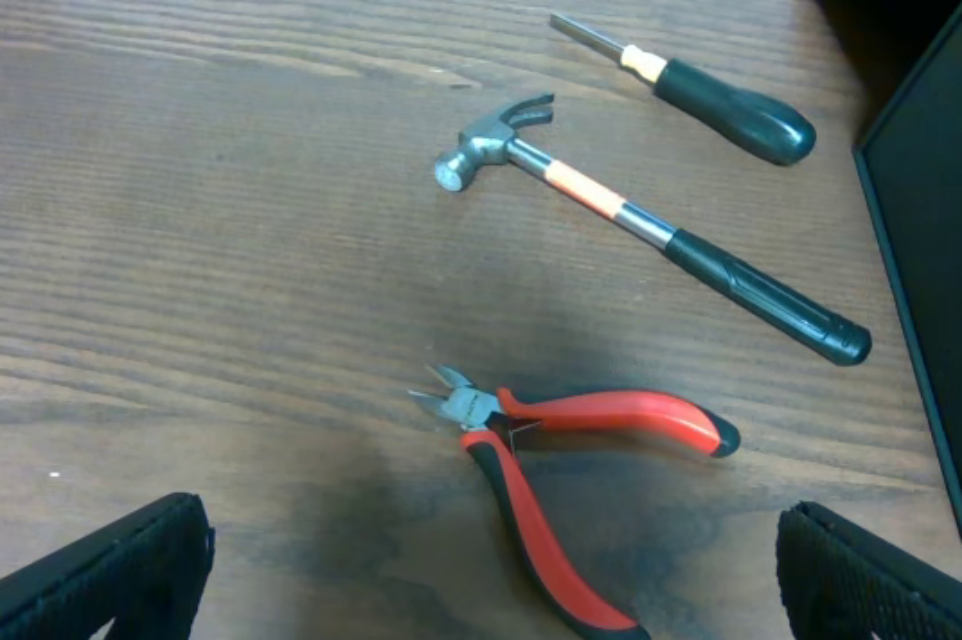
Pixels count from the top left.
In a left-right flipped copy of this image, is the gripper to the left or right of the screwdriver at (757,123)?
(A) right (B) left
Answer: (A) right
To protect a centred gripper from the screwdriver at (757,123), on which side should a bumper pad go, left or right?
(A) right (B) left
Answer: (A) right
